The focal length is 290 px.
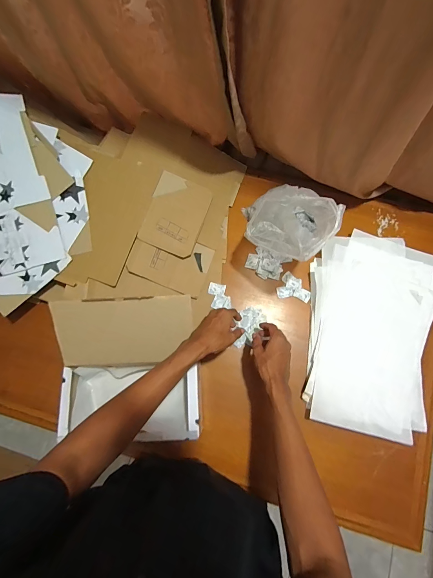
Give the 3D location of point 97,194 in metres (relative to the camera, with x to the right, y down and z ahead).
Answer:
(-0.283, -0.224, 0.687)

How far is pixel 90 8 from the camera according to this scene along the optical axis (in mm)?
453

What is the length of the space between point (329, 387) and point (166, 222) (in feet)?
1.742

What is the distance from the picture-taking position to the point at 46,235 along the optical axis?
66.2cm

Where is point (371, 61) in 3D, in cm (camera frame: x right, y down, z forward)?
(21.7, -31.8, 40.4)

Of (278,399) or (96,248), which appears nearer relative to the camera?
(278,399)

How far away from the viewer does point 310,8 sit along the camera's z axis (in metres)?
0.373

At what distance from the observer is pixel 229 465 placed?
62.9 centimetres

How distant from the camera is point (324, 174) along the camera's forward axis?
0.670m

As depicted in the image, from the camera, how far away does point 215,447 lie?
0.646 metres

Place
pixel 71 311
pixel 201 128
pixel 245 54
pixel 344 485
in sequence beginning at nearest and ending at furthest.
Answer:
pixel 245 54 → pixel 71 311 → pixel 344 485 → pixel 201 128

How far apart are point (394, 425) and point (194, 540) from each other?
0.510m

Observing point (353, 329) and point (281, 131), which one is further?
point (353, 329)

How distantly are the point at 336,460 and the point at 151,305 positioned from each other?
1.748 ft

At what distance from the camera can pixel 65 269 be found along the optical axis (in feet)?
2.194

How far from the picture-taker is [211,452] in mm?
645

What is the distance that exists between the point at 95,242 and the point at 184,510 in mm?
555

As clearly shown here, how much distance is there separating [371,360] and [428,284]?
0.237m

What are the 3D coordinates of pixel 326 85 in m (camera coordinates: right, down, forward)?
(0.181, -0.336, 0.476)

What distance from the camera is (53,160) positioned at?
26.65 inches

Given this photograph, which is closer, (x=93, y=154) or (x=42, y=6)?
(x=42, y=6)

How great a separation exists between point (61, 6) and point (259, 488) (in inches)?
38.46

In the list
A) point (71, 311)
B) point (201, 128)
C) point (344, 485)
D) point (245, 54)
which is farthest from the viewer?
point (201, 128)
